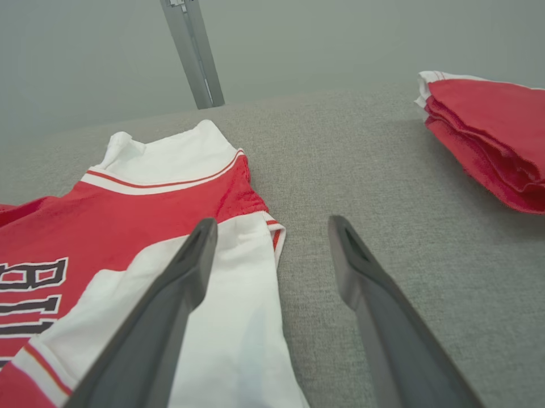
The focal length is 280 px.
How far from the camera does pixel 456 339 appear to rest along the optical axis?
13.9 cm

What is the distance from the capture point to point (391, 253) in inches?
6.88

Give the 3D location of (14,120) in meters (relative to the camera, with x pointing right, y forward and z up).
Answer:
(-0.700, 0.705, 0.226)

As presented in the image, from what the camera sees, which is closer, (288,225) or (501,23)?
(288,225)

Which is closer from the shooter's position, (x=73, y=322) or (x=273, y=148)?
(x=73, y=322)

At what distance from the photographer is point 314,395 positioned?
13.0 centimetres

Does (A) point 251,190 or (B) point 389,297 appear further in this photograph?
(A) point 251,190

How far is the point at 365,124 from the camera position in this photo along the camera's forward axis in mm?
288

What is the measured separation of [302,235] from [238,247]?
4.5 cm

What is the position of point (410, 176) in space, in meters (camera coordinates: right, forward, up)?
(0.106, 0.221, 0.021)

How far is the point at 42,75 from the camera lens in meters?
0.63

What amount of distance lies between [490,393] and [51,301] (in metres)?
0.24

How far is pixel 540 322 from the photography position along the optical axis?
0.14 meters

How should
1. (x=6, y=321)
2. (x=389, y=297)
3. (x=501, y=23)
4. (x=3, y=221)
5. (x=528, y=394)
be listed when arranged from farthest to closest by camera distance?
(x=501, y=23)
(x=3, y=221)
(x=6, y=321)
(x=528, y=394)
(x=389, y=297)

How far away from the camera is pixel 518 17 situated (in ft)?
1.88

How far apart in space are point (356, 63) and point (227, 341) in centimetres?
67.6

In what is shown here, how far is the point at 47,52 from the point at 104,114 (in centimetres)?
17.4

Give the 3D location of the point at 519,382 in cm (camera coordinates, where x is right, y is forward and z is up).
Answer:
(11.0, 12.4, -8.0)

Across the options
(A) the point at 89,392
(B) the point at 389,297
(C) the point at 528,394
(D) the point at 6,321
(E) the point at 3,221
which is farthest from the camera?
(E) the point at 3,221

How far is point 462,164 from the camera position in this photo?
196 mm

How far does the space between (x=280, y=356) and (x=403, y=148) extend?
0.20 m

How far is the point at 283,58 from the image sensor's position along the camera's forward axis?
64.2 centimetres

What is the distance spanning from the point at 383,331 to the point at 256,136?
255mm
